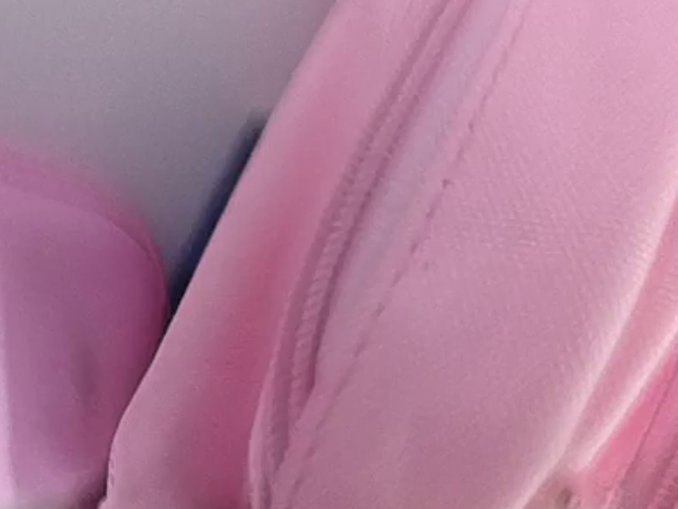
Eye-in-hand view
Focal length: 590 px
**Question:** Identify whichever of the spot at pixel (271, 38) and the spot at pixel (11, 235) lies farther from the camera. Format: JSON
**Answer:** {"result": "spot at pixel (271, 38)"}

**Question:** Let me know the depth of the spot at pixel (49, 168). In centimeters, please. Format: JSON
**Answer:** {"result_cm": 13.3}

**Question:** Depth-wise, the spot at pixel (276, 94) or the spot at pixel (11, 311): which comes first? Format: JSON
**Answer:** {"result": "spot at pixel (11, 311)"}

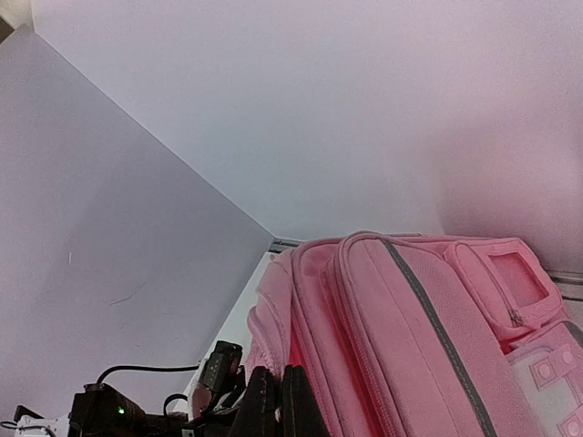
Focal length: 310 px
**Question:** Identify whichever of the spot at pixel (91, 192) and the spot at pixel (537, 167) lies farther from the camera. Format: JSON
**Answer:** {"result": "spot at pixel (91, 192)"}

**Question:** Let me know the depth of the spot at pixel (433, 118). In centimeters, please. Format: JSON
**Answer:** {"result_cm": 29.1}

**Question:** Depth-wise, the spot at pixel (262, 201) or the spot at pixel (226, 69): which comes first? Format: JSON
**Answer:** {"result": "spot at pixel (226, 69)"}

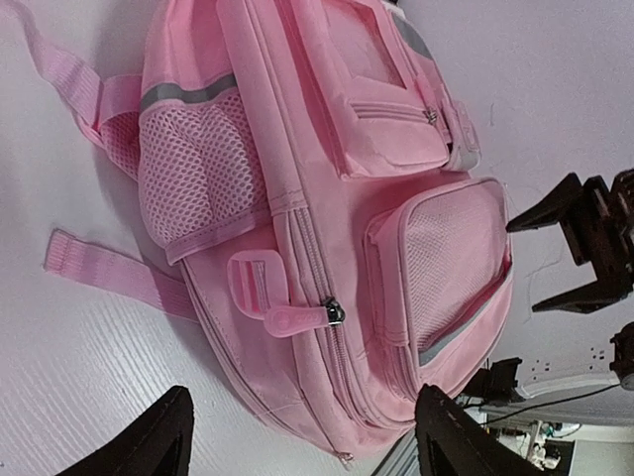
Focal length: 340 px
**Question:** Identify whichever of the spot at pixel (429, 223) and the spot at pixel (359, 163) lies farther from the camera. Format: JSON
**Answer:** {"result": "spot at pixel (429, 223)"}

**Question:** Let me know the depth of the spot at pixel (467, 98). In centimeters, please. Format: JSON
**Answer:** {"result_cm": 59.1}

**Question:** Depth-wise, the spot at pixel (555, 275) or the spot at pixel (213, 27): which comes first? Format: JSON
**Answer:** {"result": "spot at pixel (213, 27)"}

